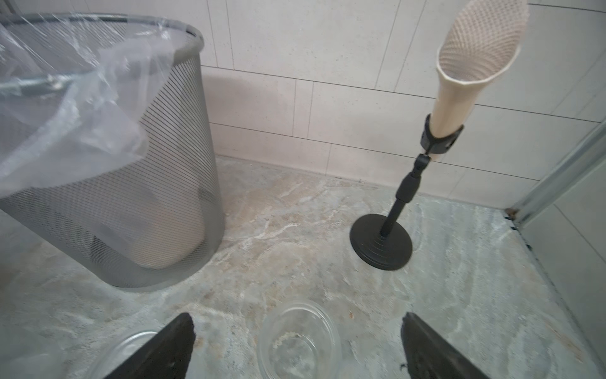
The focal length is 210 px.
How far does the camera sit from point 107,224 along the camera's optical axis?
23.3 cm

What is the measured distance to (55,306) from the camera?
311 mm

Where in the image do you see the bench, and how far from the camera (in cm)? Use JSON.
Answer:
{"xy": [295, 229], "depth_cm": 42.5}

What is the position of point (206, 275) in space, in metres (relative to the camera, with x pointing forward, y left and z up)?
(0.353, 0.144, -0.115)

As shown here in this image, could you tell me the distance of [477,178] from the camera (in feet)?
1.631

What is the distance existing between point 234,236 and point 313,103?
0.310m

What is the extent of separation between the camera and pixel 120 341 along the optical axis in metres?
0.286

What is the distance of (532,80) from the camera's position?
1.238 feet

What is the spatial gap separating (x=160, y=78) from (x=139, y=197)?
12.4 centimetres

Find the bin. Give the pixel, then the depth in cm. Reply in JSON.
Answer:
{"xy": [196, 147], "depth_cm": 26.5}

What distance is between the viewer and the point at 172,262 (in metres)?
0.349

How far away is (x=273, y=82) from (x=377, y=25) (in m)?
0.213

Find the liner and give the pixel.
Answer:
[81,114]

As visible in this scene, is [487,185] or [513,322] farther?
[487,185]

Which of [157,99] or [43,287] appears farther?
[43,287]

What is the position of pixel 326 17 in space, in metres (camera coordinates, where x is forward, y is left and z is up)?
(0.372, -0.057, 0.300)

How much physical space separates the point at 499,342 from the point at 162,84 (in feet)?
1.676

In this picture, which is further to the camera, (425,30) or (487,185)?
(487,185)

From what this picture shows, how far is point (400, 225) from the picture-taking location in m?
0.419

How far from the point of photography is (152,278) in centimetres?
34.5
